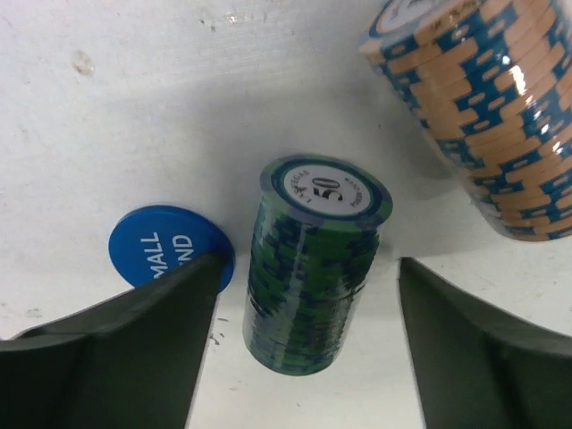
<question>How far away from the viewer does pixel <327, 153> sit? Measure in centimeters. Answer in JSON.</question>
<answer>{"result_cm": 12.9}</answer>
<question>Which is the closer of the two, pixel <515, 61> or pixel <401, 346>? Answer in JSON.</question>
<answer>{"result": "pixel <515, 61>"}</answer>
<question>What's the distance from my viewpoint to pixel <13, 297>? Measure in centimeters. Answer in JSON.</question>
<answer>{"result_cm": 18.3}</answer>
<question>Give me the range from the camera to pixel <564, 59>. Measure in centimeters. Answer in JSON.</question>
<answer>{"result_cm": 7.2}</answer>
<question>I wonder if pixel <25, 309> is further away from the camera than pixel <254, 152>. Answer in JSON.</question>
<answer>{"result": true}</answer>
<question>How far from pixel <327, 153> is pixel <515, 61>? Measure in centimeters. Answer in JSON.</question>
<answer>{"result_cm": 6.6}</answer>
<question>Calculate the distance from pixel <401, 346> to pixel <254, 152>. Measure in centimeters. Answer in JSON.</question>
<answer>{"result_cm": 12.3}</answer>
